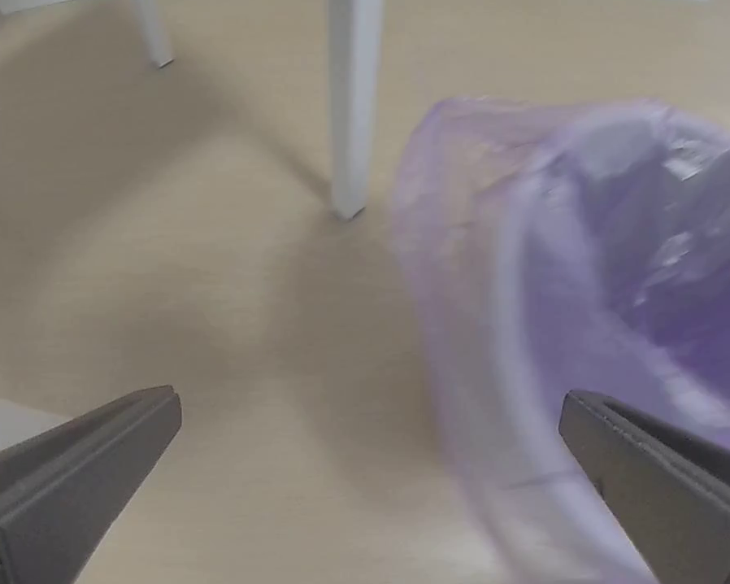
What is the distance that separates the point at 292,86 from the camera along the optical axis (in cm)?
49.9

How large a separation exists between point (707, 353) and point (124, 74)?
0.71 metres

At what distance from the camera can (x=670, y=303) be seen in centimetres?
23.6

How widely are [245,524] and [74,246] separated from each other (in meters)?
0.33

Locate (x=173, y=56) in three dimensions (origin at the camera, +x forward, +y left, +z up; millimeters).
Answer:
(514, 284, 329)

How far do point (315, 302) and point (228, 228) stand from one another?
0.12 metres

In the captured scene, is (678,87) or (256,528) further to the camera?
(678,87)

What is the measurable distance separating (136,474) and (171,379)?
312mm

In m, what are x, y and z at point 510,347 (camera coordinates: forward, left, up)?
(0.148, -0.051, -0.021)

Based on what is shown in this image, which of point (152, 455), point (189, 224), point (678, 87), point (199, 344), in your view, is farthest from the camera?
point (678, 87)

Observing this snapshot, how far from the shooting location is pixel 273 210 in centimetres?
43.2

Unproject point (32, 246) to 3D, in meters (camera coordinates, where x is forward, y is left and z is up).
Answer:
(0.401, 0.375, 0.032)

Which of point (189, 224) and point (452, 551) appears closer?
point (452, 551)

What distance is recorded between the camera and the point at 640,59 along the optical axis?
0.56 metres

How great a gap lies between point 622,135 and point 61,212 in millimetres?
538

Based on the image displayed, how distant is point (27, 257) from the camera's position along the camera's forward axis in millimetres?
396

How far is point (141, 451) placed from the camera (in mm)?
86

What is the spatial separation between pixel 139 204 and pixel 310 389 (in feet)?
0.90

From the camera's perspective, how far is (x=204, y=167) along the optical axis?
0.45m

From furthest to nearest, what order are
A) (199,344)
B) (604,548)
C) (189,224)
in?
(189,224) → (199,344) → (604,548)

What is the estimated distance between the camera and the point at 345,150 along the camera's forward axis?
0.33 meters

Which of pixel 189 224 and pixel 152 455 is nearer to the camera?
pixel 152 455

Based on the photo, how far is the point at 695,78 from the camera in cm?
55.9
